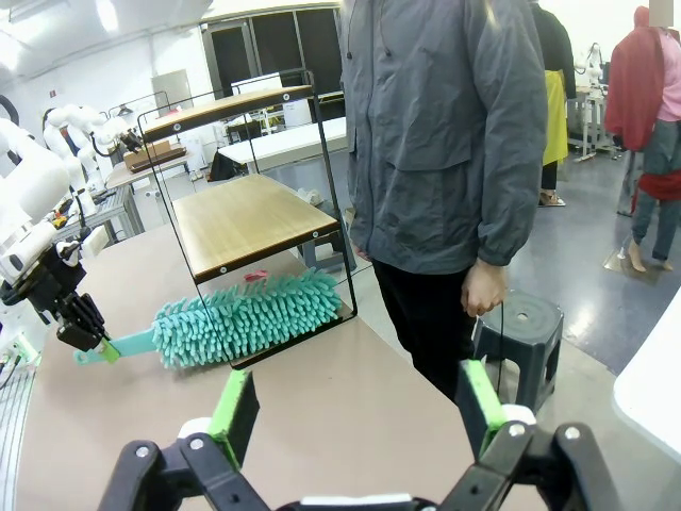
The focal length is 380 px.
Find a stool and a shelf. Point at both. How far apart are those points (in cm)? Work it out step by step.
Stool: pixel (520, 325), depth ≈ 111.1 cm
Shelf: pixel (251, 218), depth ≈ 57.6 cm
Gap across the image ≈ 75.2 cm
Depth gap = 111.1 − 57.6 = 53.5 cm
Straight-line distance = √(gap across the image² + depth gap²) = √(75.2² + 53.5²) = 92.3 cm
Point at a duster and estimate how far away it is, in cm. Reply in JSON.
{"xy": [251, 314], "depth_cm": 54.6}
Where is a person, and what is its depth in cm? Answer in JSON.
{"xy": [447, 137], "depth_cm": 57.5}
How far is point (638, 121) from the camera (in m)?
1.340
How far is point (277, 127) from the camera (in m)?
5.554
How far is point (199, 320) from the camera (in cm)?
51.8
